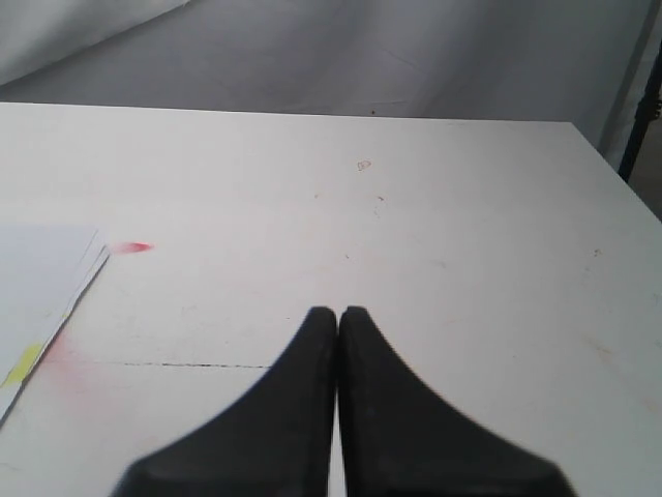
Measured from the camera, the spot at <112, 150> is 545 mm away.
Of the spot at <317, 335> and the spot at <384, 334>, the more distant from the viewpoint is the spot at <384, 334>.
Relative to the camera, the spot at <290, 256> sits at a depth of 415 mm.
Given the spot at <21, 192> and the spot at <173, 375>, the farther one from the lens is the spot at <21, 192>.
The spot at <24, 90> is at a depth of 900 mm.
The straight-line distance between the spot at <384, 334> and the spot at <290, 256> is 107 mm.
